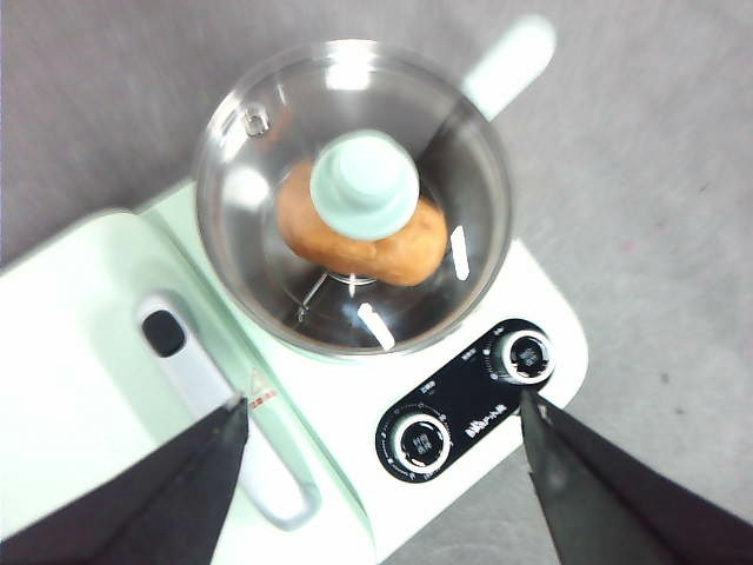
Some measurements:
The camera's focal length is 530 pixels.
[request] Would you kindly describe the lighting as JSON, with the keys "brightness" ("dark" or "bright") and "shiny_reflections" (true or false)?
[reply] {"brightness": "bright", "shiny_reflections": true}
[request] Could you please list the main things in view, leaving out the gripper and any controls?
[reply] Pale green appliance, clear-lidded pot, orange-brown food item, grey surface
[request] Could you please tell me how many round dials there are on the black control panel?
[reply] There are two round dials on the black control panel.
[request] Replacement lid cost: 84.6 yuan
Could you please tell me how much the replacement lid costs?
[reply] The replacement lid costs 84.6 yuan.
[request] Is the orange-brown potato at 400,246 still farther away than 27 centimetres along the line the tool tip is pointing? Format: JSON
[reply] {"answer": false}
